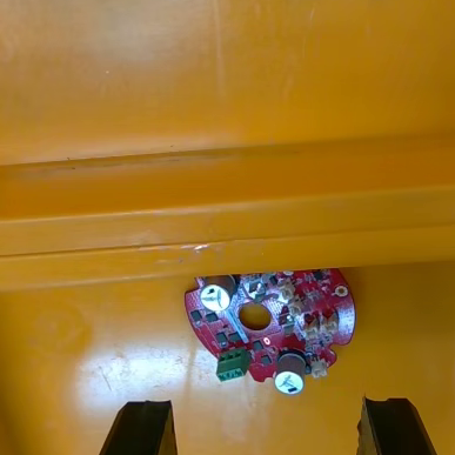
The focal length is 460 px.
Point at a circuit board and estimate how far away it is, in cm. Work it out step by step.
Location: (308, 314)
Endpoints: (196, 333), (354, 319)
Size in pixels = √((354 - 196)² + (333 - 319)²) = 159 px
True size ≈ 8.8 cm
Distance = focal length × true size / size in pixels = 460 × 8.8 / 159 = 25.5 cm
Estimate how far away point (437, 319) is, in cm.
26.0
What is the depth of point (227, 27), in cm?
20.9
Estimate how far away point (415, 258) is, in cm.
17.7
